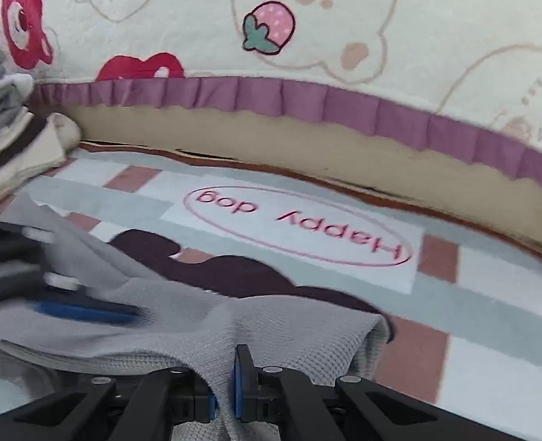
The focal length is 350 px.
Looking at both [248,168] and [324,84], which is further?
[248,168]

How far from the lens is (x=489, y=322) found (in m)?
0.278

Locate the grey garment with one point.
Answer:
(279,330)

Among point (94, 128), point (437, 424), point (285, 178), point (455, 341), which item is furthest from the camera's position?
point (94, 128)

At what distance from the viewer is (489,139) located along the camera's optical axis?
32.7 cm

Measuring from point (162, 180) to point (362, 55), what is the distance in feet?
0.994

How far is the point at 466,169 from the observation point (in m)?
0.359

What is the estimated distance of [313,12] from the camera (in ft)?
1.115

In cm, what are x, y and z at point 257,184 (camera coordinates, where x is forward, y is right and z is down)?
(45.2, -1.7, -4.6)

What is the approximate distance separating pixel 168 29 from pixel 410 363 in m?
0.470

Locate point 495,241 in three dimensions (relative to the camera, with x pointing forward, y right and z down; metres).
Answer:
(0.361, 0.264, 0.013)

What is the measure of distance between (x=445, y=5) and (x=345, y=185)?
0.253 meters

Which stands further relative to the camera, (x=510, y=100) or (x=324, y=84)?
(x=324, y=84)

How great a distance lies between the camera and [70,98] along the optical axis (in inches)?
22.39

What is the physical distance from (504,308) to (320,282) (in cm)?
18.9

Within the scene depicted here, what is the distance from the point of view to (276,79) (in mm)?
406

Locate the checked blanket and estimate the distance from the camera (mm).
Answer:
[484, 340], 264 mm

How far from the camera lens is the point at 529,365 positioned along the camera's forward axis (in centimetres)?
23.8

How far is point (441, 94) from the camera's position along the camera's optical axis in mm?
330
